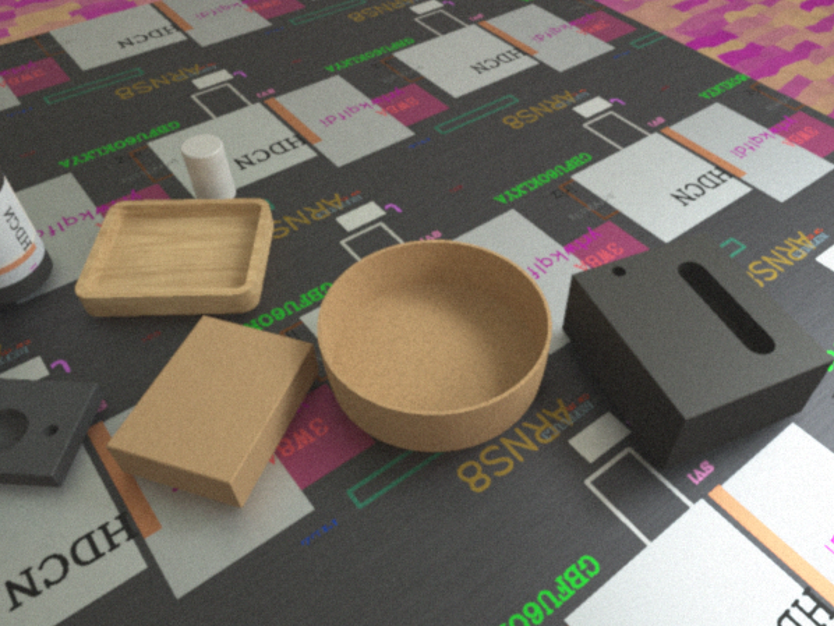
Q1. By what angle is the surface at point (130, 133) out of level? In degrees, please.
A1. 0

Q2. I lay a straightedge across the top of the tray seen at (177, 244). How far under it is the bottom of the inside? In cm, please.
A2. 1.3

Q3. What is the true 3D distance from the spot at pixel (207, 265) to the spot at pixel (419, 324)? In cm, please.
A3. 16.6

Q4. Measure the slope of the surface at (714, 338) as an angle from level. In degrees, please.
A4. 0

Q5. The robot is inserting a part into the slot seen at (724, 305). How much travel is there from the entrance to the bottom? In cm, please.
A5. 1.5

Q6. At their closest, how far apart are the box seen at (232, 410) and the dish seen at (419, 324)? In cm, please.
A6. 0.5

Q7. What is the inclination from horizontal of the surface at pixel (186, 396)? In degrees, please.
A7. 0

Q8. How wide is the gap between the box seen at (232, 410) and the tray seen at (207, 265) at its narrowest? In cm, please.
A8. 2.8

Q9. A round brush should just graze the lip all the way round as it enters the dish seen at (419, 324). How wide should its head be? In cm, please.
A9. 14.0

